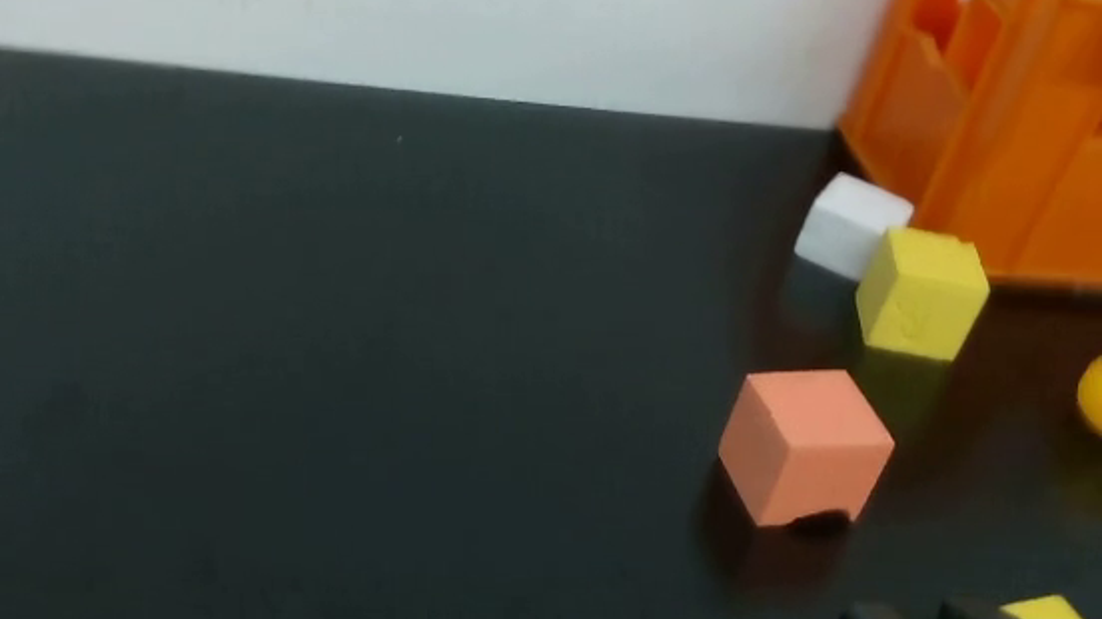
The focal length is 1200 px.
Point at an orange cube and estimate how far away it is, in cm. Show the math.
Pixel: (807, 448)
Opposite edges: (719, 453), (892, 441)
Span in pixels = sqrt((892 - 719)**2 + (453 - 441)**2) = 173 px
True span ~ 5.8 cm
Distance from the camera = focal length * true span / span in pixels = 1200 * 5.8 / 173 = 40.2 cm
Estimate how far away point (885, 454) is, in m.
0.383
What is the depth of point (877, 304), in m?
0.478
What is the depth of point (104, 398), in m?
0.396
